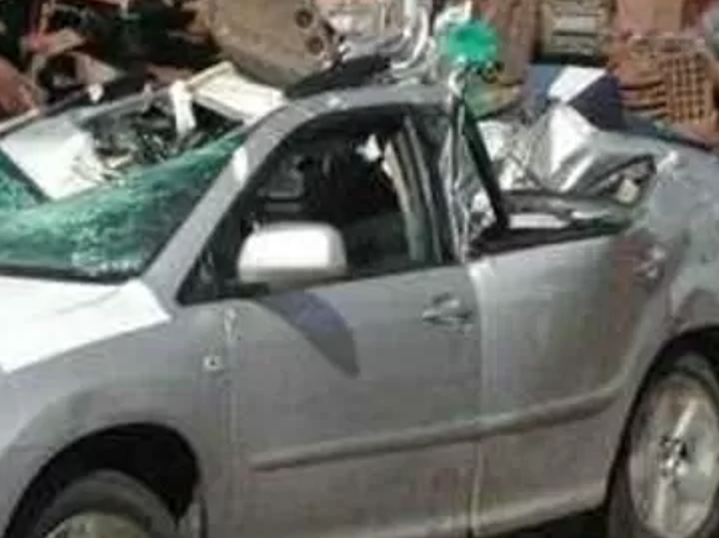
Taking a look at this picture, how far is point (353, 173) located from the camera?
8.65 meters

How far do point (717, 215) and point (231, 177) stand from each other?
275 cm

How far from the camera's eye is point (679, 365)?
1000 centimetres

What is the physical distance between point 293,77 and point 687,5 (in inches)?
1291

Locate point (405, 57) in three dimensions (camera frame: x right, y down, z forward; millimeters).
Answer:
(153, -706, 9484)

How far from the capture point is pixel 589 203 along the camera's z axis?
9710mm

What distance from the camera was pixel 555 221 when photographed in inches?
371

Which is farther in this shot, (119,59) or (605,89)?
(119,59)

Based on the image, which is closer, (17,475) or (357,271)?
(17,475)

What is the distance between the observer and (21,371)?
709cm

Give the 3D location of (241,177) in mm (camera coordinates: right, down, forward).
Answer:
(-335, -261, 8083)

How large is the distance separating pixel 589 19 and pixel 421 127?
26.3ft

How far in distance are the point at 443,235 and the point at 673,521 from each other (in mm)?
1819

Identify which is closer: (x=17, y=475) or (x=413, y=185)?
(x=17, y=475)

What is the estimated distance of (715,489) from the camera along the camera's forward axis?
10.3 metres

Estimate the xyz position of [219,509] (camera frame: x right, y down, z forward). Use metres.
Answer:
(-0.38, 0.65, 7.70)

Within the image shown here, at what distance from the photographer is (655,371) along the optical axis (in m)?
9.82

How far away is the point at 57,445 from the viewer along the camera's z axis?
7.12m

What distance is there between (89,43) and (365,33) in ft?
15.9

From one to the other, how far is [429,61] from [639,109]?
1335cm

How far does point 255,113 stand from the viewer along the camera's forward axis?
873 centimetres

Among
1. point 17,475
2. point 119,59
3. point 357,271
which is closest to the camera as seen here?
point 17,475

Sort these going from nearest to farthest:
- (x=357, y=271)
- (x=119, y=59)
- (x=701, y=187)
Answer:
(x=357, y=271), (x=701, y=187), (x=119, y=59)
